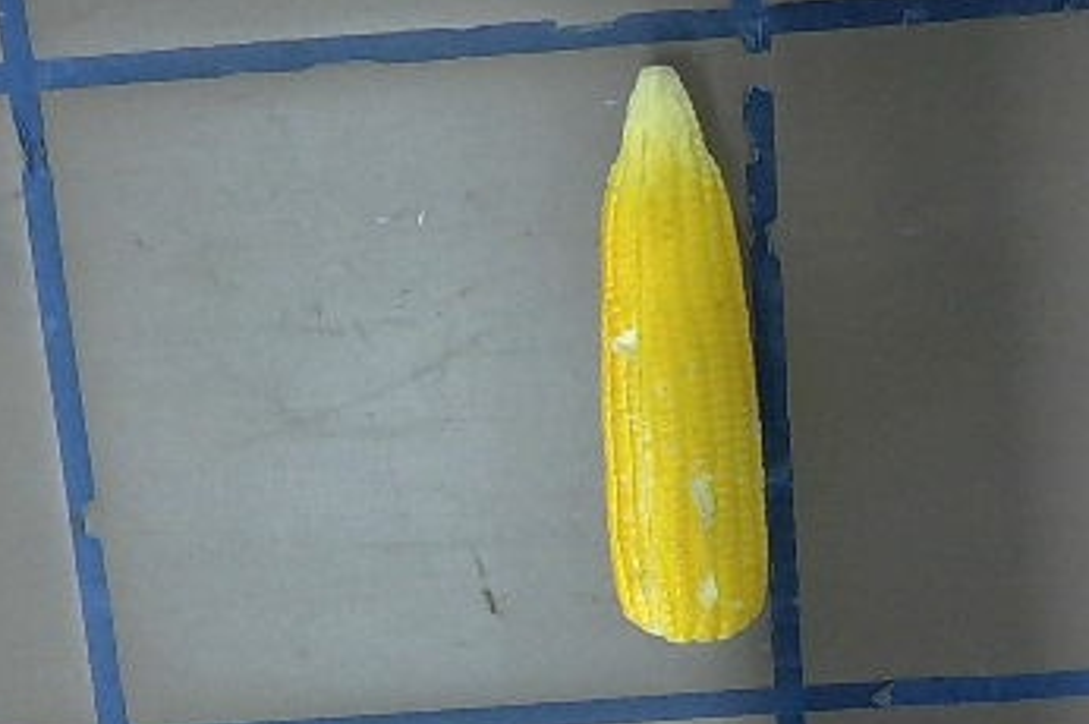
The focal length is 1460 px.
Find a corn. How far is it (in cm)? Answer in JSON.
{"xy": [687, 480], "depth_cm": 44.8}
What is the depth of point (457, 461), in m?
0.50
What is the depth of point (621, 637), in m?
0.51
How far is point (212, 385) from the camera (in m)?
0.49
